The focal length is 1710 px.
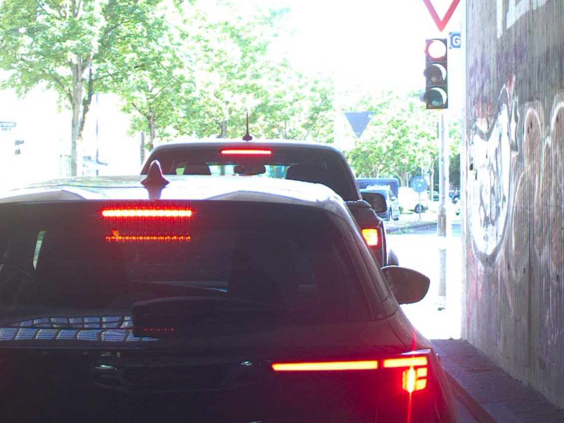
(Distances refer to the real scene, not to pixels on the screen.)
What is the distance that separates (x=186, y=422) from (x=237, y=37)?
6305 cm

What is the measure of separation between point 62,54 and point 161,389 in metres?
50.3

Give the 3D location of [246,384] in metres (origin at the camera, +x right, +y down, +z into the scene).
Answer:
(-0.09, 0.45, 4.43)

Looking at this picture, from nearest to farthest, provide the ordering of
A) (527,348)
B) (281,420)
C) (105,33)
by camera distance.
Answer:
(281,420)
(527,348)
(105,33)

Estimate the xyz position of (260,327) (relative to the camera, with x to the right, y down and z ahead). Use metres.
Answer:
(-0.06, 0.30, 4.46)

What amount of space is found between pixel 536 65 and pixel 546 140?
713 mm

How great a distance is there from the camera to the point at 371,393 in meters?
4.34

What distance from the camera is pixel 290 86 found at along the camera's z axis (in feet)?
259

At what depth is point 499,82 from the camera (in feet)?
47.1

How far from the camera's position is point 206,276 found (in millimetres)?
4735

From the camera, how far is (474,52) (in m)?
15.8

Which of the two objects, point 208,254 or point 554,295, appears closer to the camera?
point 208,254

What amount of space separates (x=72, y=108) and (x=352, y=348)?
6390 centimetres

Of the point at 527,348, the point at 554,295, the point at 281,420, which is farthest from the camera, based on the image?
the point at 527,348

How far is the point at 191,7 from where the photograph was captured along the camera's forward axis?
6913 centimetres

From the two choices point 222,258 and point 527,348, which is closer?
point 222,258

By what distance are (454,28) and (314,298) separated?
50.2 feet

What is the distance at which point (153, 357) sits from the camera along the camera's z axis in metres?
4.40

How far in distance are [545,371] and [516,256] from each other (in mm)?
1506

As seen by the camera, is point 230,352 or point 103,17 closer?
point 230,352

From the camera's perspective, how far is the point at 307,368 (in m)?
4.31

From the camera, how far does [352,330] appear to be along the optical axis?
4587 mm

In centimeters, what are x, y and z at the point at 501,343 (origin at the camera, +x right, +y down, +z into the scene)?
(181, 108, 1409)
